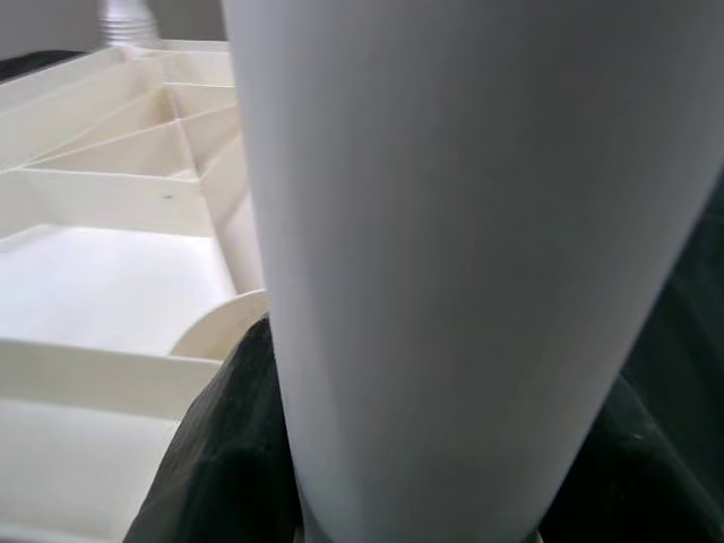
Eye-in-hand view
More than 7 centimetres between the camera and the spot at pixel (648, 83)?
No.
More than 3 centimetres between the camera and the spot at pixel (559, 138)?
Yes.
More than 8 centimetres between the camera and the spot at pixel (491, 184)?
No.
